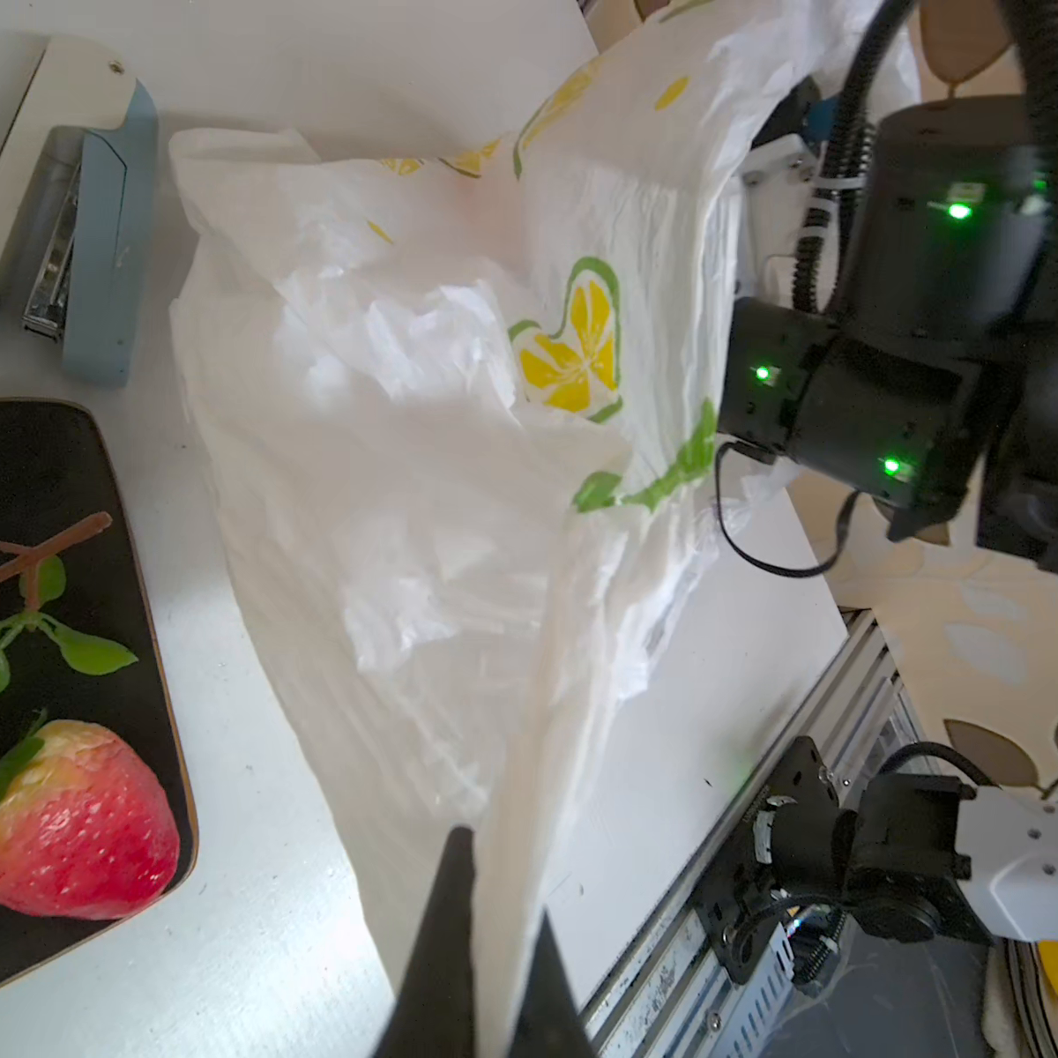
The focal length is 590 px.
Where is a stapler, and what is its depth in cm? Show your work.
Pixel: (70, 185)
Edges: (35, 332), (98, 45)
Apparent span = sqrt((98 - 35)^2 + (332 - 45)^2) = 294 px
Physical span ≈ 13.6 cm
Depth = focal length * physical span / apparent span = 590 * 13.6 / 294 = 27.3 cm
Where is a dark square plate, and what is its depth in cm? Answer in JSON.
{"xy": [6, 465], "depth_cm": 24.2}
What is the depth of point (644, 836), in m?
0.411
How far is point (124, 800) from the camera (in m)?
0.214
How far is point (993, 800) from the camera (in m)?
0.347
